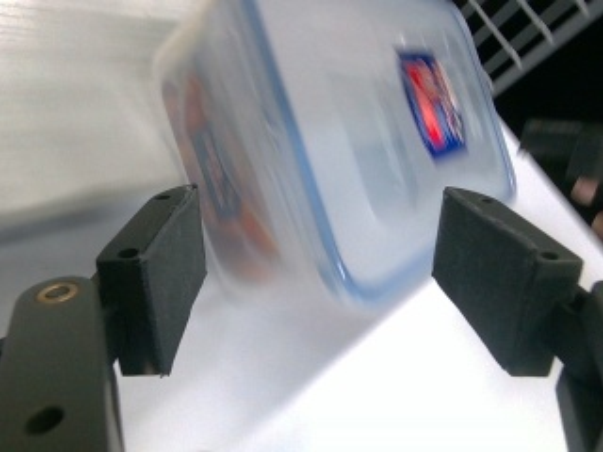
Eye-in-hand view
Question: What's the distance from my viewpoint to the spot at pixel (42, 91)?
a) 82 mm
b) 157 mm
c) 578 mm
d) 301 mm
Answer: b

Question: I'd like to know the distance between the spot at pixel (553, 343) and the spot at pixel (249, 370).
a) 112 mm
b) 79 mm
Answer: a

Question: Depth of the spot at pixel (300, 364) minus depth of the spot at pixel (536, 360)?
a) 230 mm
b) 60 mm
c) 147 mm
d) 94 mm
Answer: d

